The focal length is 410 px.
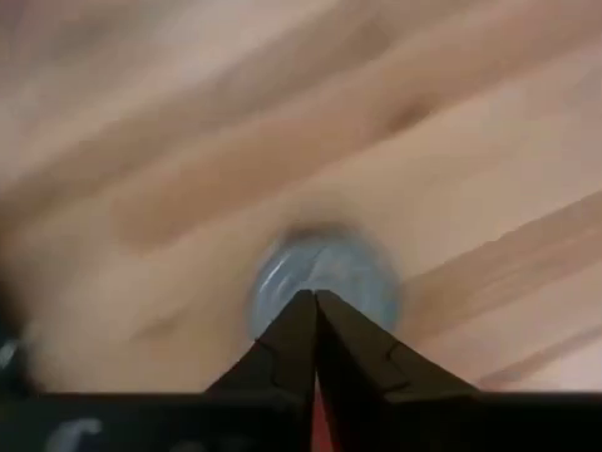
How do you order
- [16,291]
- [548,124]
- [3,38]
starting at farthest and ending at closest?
[548,124] > [16,291] > [3,38]

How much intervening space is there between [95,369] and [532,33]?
361mm

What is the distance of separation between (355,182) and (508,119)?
0.360 ft

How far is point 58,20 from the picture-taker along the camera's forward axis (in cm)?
22.6

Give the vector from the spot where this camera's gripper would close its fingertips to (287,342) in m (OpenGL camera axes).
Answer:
(-0.007, -0.001, 0.036)

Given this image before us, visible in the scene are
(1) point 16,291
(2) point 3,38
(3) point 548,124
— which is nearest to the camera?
(2) point 3,38

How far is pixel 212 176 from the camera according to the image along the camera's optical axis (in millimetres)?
254

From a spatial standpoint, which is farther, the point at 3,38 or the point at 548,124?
the point at 548,124

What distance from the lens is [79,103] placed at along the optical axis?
236mm

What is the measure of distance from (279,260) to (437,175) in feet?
0.40

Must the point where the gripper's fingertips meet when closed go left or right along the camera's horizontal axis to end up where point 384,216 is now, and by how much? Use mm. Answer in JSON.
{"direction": "right", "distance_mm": 50}

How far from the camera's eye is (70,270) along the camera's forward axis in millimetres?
252

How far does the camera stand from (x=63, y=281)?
25.3 centimetres

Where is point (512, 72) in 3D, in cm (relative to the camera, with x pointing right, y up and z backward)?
(13.6, 9.9, -26.8)

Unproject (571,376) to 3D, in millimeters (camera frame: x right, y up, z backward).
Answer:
(207, -115, -317)

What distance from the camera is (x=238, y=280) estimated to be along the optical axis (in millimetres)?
269

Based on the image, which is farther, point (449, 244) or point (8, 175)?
point (449, 244)

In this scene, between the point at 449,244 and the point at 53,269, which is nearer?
the point at 53,269

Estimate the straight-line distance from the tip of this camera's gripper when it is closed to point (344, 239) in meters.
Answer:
0.16

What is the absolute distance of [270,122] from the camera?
0.832ft

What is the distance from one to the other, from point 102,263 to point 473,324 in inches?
10.25

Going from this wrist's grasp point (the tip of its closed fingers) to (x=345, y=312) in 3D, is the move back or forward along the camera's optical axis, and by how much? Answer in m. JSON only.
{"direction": "back", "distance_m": 0.020}

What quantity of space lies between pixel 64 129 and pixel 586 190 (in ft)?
1.14

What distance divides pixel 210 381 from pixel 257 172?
14.8 cm

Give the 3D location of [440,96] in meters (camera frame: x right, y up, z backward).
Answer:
(0.089, 0.083, -0.265)

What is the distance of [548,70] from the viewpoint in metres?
0.27

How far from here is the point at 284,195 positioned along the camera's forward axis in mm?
263
